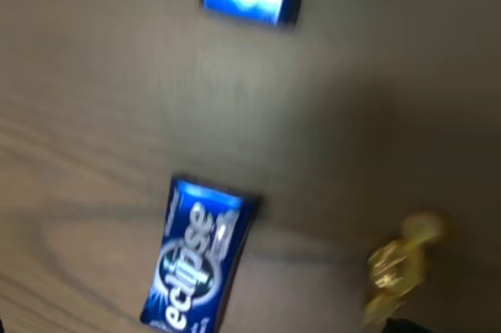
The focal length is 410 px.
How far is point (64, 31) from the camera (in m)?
0.216
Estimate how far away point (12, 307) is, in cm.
25.6
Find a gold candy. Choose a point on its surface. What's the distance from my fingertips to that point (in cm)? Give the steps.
Where the fingertips would meet: pixel (197, 319), depth ≈ 9.9 cm
Gold candy: pixel (397, 265), depth ≈ 17.1 cm
Forward = object depth - fingertip depth = 17.1 - 9.9 = 7.2 cm
Right of the fingertips ≈ 8.5 cm
Down from the fingertips ≈ 0.0 cm
Distance = √(forward² + right² + down²) = √(7.2² + 8.5² + 0.0²) = 11.1 cm
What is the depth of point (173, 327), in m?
0.203
